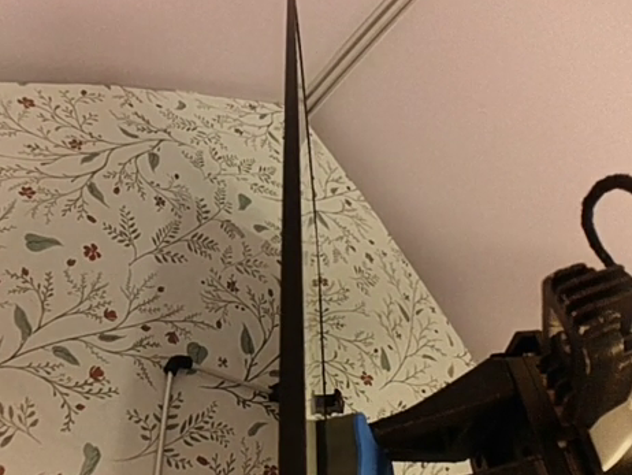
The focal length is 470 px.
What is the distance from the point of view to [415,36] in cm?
72.8

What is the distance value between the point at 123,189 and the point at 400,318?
1.263 feet

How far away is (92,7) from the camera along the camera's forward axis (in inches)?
16.58

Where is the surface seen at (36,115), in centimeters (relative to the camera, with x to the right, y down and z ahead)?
(-28.1, -12.8, 40.4)

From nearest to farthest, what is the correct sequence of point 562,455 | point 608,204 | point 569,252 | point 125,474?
point 562,455 → point 125,474 → point 608,204 → point 569,252

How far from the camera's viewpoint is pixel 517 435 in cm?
17.5

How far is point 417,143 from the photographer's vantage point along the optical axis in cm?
75.3

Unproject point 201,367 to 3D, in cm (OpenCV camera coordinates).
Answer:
(-9.4, 10.7, 36.6)

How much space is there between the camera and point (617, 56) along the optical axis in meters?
0.550

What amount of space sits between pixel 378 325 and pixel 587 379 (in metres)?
0.460

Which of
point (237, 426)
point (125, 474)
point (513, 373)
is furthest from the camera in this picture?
point (237, 426)

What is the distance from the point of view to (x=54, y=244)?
0.340 m

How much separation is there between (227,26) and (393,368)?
489mm

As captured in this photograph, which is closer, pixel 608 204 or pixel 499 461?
pixel 499 461

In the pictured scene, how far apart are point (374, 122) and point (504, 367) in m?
0.657

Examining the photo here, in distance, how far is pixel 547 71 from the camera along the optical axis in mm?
614

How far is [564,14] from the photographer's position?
584 millimetres

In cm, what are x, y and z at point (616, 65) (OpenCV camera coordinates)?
(43.6, -25.4, 55.3)

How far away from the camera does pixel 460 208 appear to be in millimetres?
723

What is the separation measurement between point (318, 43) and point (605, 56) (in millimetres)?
456

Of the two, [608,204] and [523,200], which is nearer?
[608,204]

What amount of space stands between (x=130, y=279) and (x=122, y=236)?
0.046m

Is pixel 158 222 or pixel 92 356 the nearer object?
pixel 92 356
